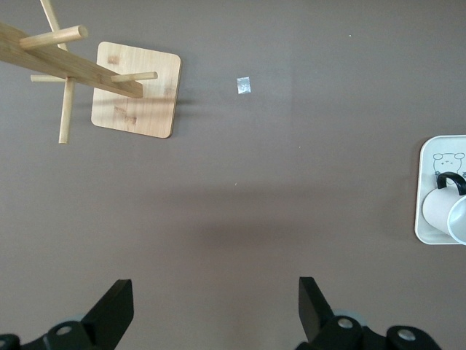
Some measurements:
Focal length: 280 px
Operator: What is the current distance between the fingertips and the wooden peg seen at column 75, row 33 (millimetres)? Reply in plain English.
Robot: Around 221 mm to the wooden peg seen at column 75, row 33.
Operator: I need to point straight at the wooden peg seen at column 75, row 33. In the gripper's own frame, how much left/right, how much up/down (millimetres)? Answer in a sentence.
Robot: Move the gripper 117 mm to the left and 172 mm up.
